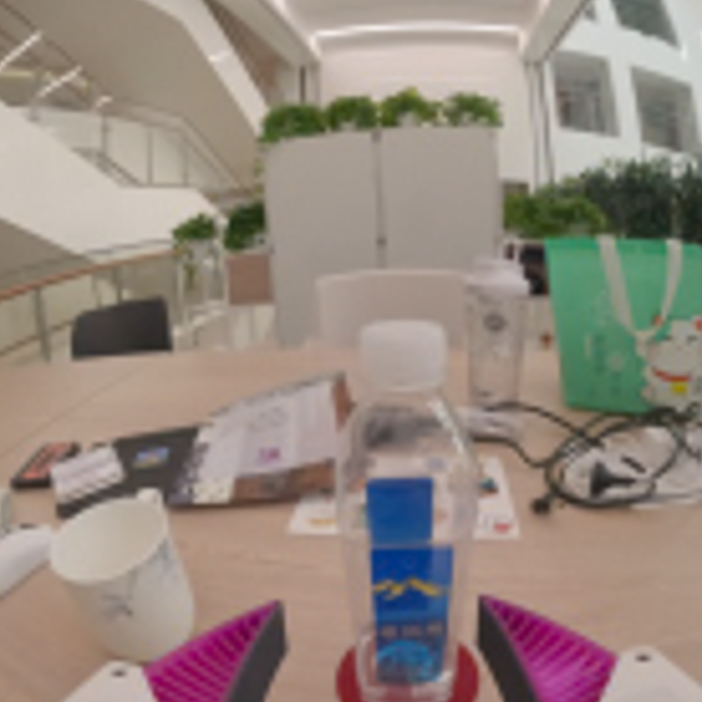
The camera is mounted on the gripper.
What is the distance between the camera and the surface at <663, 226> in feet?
10.3 feet
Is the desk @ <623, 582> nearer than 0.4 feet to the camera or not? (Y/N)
N
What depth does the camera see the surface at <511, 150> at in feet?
19.7 feet
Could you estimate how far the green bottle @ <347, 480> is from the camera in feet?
no green bottle in view
